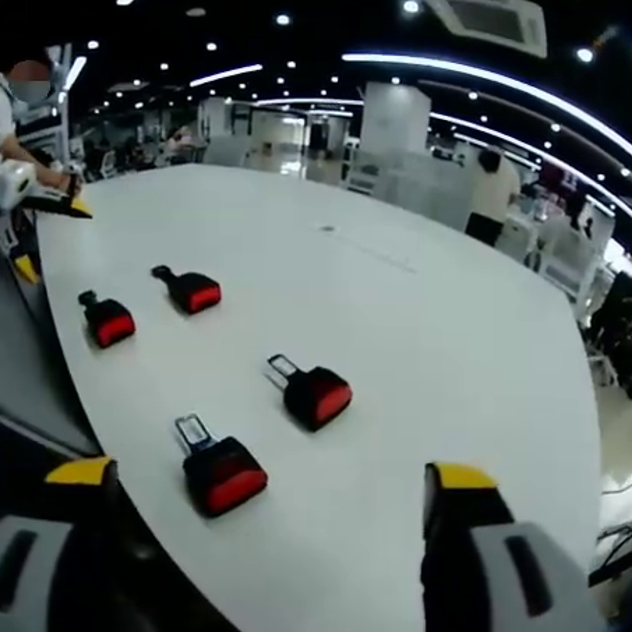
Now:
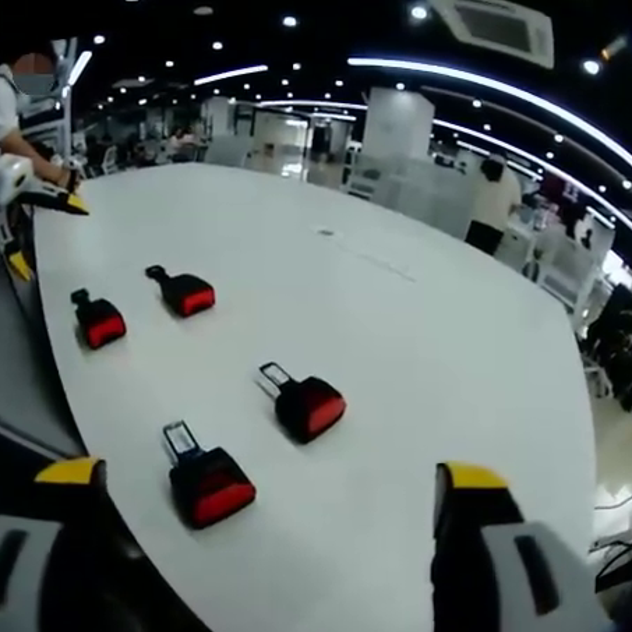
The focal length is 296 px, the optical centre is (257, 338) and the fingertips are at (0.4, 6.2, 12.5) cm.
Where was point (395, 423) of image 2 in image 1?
[400, 411]
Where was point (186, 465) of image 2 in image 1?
[199, 455]
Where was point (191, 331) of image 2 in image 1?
[199, 327]
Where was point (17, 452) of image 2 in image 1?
[30, 450]
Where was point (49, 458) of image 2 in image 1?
[63, 454]
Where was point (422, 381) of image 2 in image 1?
[424, 370]
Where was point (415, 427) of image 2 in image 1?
[418, 415]
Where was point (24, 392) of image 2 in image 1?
[36, 391]
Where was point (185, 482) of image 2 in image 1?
[198, 472]
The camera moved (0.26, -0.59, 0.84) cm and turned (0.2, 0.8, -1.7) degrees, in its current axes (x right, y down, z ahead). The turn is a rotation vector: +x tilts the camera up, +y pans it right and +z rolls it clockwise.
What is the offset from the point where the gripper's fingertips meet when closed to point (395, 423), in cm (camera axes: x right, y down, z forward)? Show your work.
In image 1: (400, 411)
Lens distortion: too large to triangulate
Depth ~ 26.1 cm
Right of the camera ~ 13.6 cm
Down from the camera ~ 8.3 cm
Offset = (right, down, depth) - fingertips = (13.6, 8.3, 26.1) - (0.4, 6.2, 12.5) = (13.2, 2.1, 13.6) cm
Is that point where the fingertips would close? no
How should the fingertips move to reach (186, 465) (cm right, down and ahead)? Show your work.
In image 1: (199, 455)
Lens distortion: too large to triangulate
Depth ~ 19.0 cm
Right of the camera ~ -5.0 cm
Down from the camera ~ 8.9 cm
Offset = (right, down, depth) - fingertips = (-5.0, 8.9, 19.0) - (0.4, 6.2, 12.5) = (-5.4, 2.7, 6.5) cm
Is that point where the fingertips would close? no
